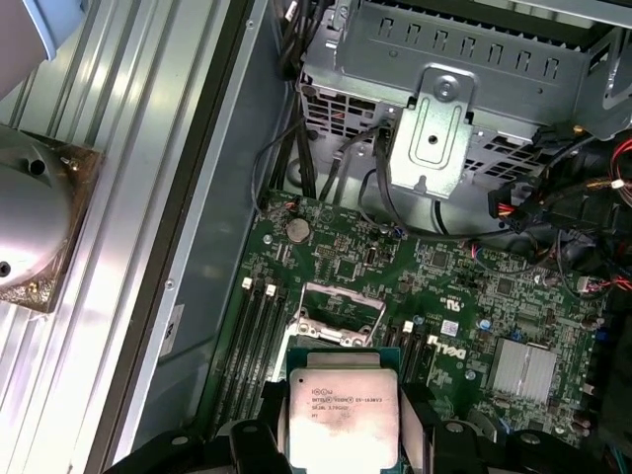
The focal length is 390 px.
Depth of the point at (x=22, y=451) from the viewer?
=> 355 mm
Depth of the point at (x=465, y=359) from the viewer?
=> 324 mm
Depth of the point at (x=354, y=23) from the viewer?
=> 266 mm
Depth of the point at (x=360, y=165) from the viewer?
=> 355 mm
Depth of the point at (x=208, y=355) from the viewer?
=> 320 mm
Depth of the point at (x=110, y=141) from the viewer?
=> 376 mm
